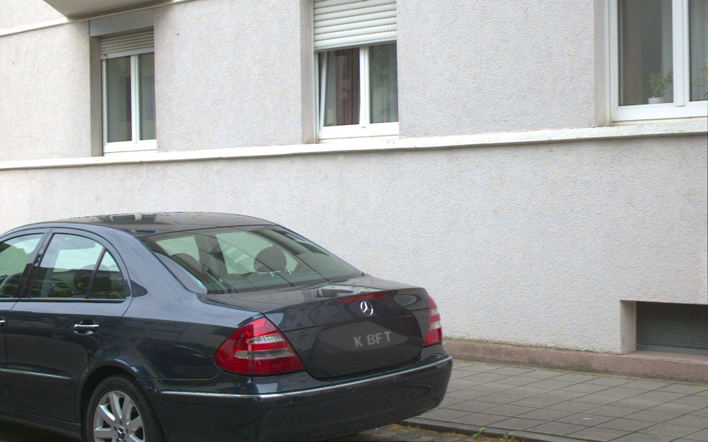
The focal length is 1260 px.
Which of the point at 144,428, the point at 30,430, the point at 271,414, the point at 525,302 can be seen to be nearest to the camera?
the point at 271,414

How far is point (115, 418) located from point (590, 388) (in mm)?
3784

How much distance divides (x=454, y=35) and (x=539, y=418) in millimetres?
3601

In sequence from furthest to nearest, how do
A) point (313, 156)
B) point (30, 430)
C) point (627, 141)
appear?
point (313, 156) → point (627, 141) → point (30, 430)

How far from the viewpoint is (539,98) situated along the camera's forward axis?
9859mm

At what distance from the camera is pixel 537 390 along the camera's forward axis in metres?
9.30

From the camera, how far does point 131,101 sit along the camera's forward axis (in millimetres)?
14453

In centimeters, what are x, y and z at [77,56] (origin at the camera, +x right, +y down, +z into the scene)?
(-312, -180, 1434)

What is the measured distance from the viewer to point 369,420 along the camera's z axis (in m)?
6.55

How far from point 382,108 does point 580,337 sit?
307 centimetres

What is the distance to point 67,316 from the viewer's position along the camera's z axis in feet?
23.7

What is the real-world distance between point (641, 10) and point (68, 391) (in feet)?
18.1

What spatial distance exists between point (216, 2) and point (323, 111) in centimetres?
176

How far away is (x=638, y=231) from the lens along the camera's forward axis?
9.26 meters

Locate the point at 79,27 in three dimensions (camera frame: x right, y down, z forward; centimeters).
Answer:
(-308, -212, 1430)

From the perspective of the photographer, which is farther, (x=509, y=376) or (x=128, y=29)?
(x=128, y=29)

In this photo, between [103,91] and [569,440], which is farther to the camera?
[103,91]

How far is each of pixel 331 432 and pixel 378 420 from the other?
0.27m

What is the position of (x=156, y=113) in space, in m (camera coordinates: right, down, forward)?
(-2.21, -1.16, 14.30)

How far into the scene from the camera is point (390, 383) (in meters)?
6.73

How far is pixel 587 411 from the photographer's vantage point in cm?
829

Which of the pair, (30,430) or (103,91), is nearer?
(30,430)

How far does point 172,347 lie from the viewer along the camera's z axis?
21.5 feet
